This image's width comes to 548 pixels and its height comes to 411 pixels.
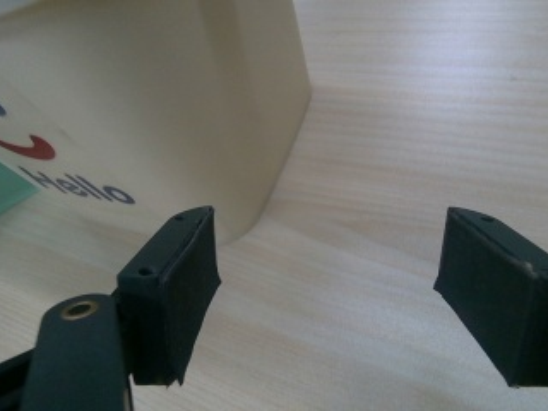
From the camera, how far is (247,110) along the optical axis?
0.177 metres

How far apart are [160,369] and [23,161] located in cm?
15.9

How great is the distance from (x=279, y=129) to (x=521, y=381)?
0.167 m

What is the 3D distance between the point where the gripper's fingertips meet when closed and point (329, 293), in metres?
0.071

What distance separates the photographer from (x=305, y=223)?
0.650ft

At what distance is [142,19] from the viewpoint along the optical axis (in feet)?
0.383

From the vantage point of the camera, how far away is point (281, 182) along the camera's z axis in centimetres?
21.8

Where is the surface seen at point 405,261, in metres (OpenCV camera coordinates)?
(0.061, 0.026, 0.170)

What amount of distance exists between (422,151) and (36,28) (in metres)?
0.176

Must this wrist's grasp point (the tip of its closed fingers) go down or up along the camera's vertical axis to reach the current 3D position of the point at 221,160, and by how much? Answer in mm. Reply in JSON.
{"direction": "up", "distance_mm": 27}

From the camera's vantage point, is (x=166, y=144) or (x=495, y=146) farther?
(x=495, y=146)

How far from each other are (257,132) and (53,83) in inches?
3.62

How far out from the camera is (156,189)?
0.166 meters

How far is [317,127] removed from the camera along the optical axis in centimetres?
23.5

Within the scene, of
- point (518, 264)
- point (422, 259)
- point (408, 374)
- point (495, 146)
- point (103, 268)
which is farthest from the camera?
point (103, 268)

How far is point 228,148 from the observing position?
0.170m

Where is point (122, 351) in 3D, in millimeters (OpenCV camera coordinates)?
(-23, 22, 58)

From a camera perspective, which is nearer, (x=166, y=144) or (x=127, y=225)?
(x=166, y=144)

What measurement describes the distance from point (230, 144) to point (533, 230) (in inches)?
5.57

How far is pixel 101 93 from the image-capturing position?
4.87 inches

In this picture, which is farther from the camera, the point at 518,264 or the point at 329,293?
the point at 329,293

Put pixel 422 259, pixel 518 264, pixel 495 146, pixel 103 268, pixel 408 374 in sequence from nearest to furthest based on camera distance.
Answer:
pixel 518 264, pixel 408 374, pixel 422 259, pixel 495 146, pixel 103 268

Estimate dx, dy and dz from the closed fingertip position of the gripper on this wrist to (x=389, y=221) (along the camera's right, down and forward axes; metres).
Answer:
(0.043, 0.002, 0.072)

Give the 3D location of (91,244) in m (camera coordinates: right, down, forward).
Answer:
(-0.113, 0.024, 0.237)

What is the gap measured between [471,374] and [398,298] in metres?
0.039

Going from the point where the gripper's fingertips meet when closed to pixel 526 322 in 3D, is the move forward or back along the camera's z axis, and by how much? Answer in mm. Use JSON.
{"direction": "back", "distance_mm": 44}

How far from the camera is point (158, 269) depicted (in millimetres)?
71
